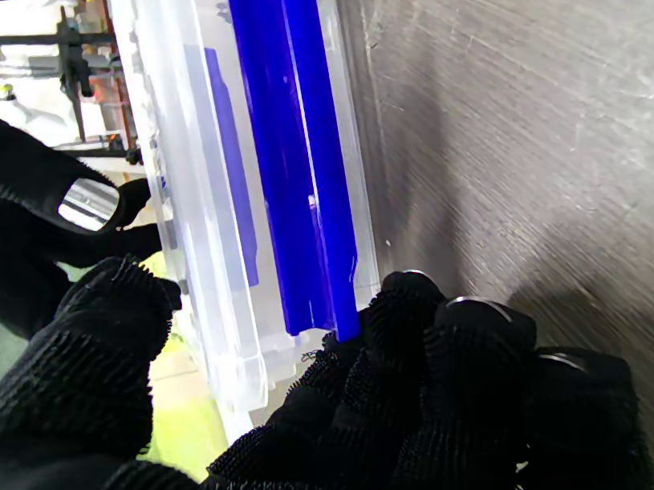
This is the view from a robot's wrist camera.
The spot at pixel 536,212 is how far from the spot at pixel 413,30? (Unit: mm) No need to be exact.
65
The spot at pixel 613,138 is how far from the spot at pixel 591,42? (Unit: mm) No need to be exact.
19
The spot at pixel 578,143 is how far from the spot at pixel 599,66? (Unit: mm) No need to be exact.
15
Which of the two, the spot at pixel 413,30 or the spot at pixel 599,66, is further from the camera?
spot at pixel 413,30
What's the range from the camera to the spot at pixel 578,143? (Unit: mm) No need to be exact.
89
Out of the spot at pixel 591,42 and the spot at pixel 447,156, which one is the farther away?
spot at pixel 447,156
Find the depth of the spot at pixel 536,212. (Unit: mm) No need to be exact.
102
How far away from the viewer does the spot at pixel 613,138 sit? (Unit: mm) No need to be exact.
83
